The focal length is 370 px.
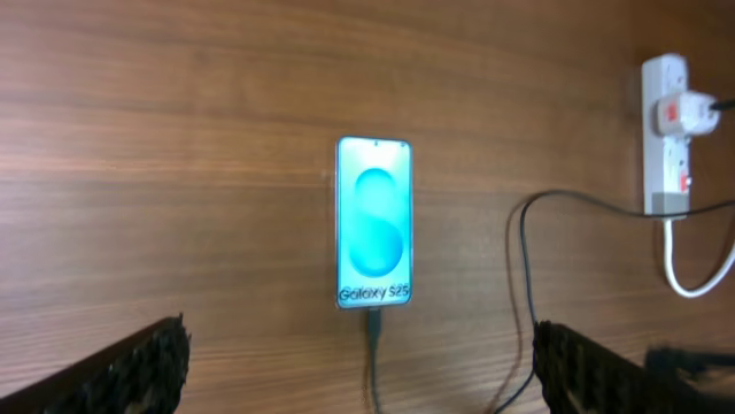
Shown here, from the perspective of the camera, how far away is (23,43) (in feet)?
0.798

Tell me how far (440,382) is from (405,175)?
0.197 m

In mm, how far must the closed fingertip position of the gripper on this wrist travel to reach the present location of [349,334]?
236

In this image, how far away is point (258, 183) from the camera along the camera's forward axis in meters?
0.295

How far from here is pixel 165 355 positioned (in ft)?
0.282

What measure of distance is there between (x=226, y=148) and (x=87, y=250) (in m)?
0.116

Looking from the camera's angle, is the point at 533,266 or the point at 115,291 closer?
the point at 115,291

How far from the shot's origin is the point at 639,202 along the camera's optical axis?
0.466 meters

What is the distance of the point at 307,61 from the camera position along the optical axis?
12.35 inches

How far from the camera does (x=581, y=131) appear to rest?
0.431 meters

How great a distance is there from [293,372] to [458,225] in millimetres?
199

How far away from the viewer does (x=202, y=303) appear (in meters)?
0.277

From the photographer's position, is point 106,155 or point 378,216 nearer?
point 106,155

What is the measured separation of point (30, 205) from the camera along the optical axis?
9.49 inches

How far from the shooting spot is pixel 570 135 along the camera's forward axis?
42.5 centimetres

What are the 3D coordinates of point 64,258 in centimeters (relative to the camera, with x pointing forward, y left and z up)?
(24.7, 20.3, -3.3)

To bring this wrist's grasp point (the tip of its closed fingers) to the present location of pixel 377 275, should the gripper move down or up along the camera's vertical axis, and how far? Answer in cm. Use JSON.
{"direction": "down", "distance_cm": 2.4}

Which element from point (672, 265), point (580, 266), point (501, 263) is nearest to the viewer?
point (501, 263)

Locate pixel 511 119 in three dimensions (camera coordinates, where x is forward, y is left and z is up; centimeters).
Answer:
(39.3, -15.2, 9.5)

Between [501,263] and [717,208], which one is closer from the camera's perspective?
[501,263]

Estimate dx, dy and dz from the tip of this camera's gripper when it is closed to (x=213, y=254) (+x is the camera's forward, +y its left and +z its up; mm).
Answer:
(186, 116, -1)

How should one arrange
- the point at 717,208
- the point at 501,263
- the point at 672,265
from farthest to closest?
the point at 717,208 > the point at 672,265 > the point at 501,263

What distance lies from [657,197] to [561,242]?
0.533ft

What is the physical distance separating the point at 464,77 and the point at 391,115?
0.309 feet

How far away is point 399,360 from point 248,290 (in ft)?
0.488

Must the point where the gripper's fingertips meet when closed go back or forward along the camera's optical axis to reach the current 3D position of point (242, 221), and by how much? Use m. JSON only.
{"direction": "forward", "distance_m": 0.194}

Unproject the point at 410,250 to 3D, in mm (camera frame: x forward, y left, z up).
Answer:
(338, -38, -38)
